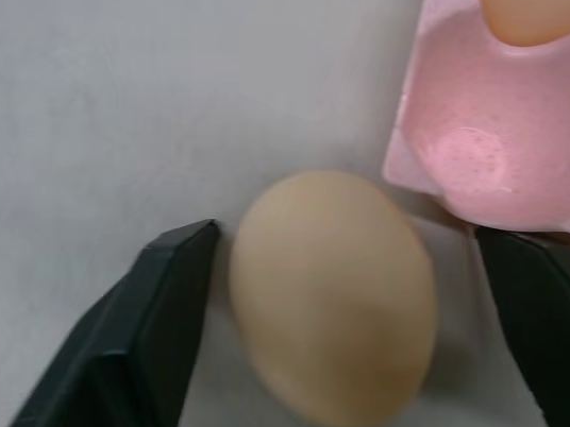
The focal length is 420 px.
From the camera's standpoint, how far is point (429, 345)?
78 millimetres

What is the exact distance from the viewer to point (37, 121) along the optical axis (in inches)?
4.54

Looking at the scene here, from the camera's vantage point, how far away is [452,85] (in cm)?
10.1

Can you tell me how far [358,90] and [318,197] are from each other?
51 mm

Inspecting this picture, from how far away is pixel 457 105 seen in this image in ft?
0.336

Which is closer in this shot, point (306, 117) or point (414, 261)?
point (414, 261)

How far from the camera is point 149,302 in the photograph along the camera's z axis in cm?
6.8

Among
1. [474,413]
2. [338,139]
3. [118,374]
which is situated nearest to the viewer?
[118,374]

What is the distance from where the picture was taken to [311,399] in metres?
0.077

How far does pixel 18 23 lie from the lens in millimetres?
125

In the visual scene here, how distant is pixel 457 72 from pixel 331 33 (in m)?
0.041

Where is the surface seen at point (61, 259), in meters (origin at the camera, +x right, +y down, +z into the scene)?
(-0.054, 0.011, 0.104)

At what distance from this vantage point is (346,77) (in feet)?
0.387

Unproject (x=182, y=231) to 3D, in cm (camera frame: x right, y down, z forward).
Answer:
(-2.3, 0.4, 9.6)

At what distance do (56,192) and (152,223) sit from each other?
2.6 cm

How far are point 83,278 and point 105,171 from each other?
28 millimetres

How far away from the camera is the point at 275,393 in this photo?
0.265ft

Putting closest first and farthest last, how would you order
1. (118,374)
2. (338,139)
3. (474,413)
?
(118,374)
(474,413)
(338,139)

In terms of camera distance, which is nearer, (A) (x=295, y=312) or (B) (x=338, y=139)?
(A) (x=295, y=312)

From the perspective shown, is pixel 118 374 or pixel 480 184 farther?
pixel 480 184

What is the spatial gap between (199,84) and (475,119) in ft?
0.245

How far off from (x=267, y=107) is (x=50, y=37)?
0.220 feet

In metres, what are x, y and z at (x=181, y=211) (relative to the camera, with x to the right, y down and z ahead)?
(-0.026, 0.000, 0.108)
